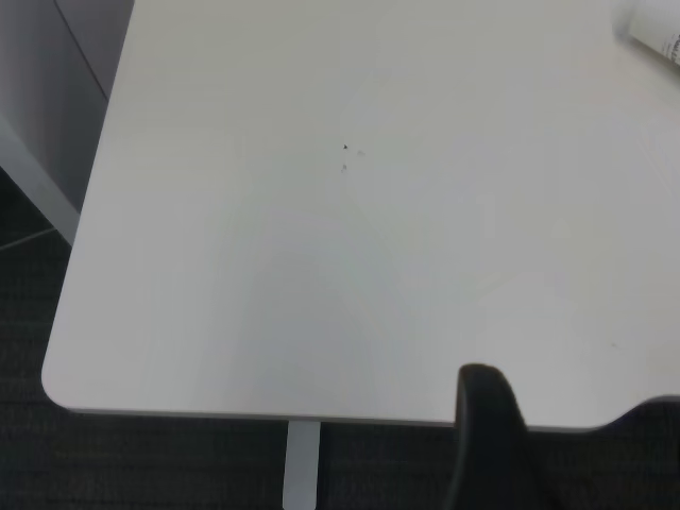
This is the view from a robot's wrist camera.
Tell me if the point at (x=227, y=82) is nearer to the camera than 1400 millimeters. Reply YES or NO. -> YES
Checking: how far is the point at (x=248, y=99) from my camera right now, in millimetres? Digits only. -> 622
What's the depth of the point at (x=610, y=347) in this frame, in millimetres? Digits only. -> 505
So is the point at (x=536, y=224) further from the camera than 1000 millimeters, would you say? Reply YES or NO. -> NO
i need the depth for the point at (x=406, y=253)
[millimetres] Digits only. -> 546
Compute the depth of the point at (x=277, y=220) in camera coordinates. [millimetres] Digits only. -> 564
In this picture, how far from the camera is the point at (x=430, y=244), in millimetres? Digits only. -> 549
